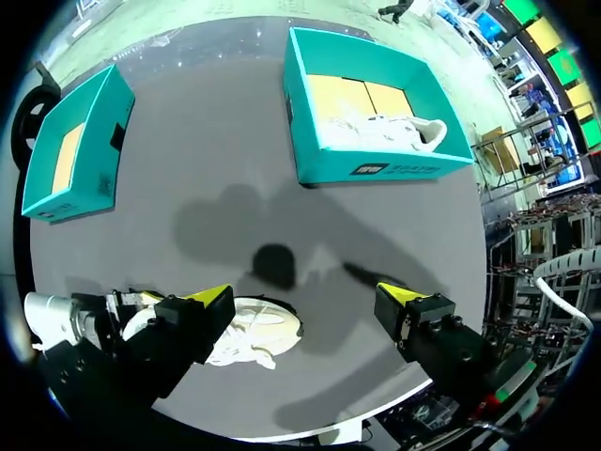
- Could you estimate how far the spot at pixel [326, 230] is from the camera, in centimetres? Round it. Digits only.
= 36
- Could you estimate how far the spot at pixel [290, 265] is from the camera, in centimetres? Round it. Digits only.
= 33
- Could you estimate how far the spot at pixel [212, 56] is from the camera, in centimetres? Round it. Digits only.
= 36
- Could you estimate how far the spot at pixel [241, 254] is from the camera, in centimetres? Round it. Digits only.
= 32
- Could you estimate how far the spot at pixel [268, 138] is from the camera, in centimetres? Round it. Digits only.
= 36
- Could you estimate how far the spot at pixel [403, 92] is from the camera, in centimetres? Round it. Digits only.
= 46
